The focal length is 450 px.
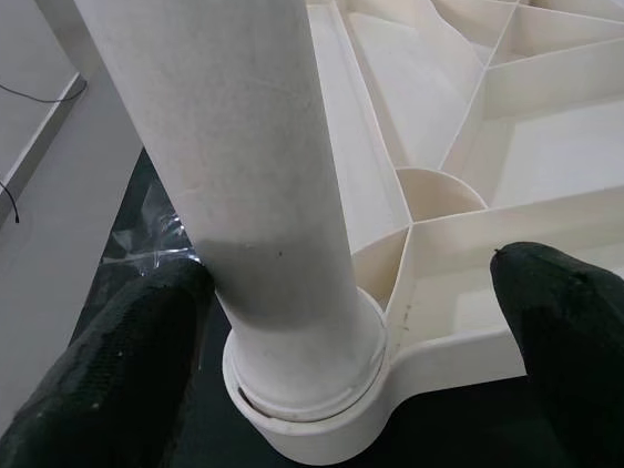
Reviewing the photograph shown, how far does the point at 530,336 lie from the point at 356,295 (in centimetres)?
4.1

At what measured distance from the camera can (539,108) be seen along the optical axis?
24.5cm

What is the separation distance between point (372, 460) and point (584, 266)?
9.2 centimetres

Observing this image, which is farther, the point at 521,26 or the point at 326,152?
the point at 521,26

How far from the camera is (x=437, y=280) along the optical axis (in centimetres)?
17.1

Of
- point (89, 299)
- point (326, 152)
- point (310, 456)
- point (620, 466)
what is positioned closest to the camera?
point (620, 466)

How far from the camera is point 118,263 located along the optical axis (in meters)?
0.24

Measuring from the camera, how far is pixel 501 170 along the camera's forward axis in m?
0.21

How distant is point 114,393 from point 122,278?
179mm

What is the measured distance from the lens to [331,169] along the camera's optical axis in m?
0.09

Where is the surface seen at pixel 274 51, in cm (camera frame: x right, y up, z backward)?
(-0.6, 2.7, -6.7)

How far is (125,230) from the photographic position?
256mm

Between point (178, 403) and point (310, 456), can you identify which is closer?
point (178, 403)

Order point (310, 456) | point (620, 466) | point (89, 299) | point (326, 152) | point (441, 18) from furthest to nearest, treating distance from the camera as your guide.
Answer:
1. point (441, 18)
2. point (89, 299)
3. point (310, 456)
4. point (326, 152)
5. point (620, 466)

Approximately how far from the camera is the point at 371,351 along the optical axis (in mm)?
115

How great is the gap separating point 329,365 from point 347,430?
0.02 metres

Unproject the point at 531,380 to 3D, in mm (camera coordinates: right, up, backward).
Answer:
(43, -29, -87)

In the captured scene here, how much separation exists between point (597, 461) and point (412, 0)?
0.38 meters

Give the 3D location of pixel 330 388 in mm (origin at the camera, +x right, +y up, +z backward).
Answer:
(5, -38, -110)

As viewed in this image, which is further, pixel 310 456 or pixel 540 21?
pixel 540 21

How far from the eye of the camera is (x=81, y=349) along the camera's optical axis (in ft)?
0.22

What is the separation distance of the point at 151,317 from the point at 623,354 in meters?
0.07

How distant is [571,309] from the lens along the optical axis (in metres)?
0.07
